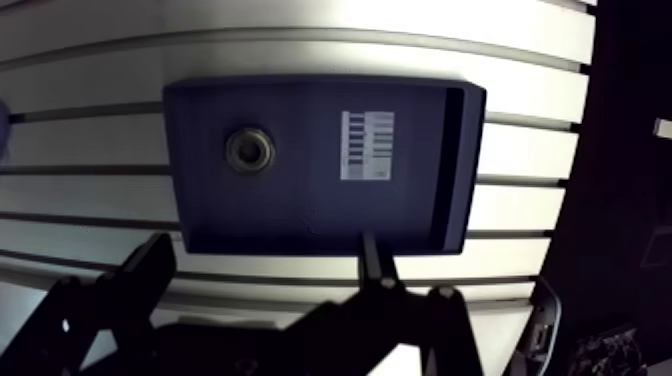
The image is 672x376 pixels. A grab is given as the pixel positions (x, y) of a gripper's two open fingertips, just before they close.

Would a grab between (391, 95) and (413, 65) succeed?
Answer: No

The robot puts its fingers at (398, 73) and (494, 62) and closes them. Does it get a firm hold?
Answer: No

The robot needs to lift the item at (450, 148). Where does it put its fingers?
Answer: [[427, 168], [480, 167]]

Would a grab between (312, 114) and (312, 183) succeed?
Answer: No

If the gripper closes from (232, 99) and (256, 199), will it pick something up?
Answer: Yes

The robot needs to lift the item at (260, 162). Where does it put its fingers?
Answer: [[217, 129], [287, 169]]

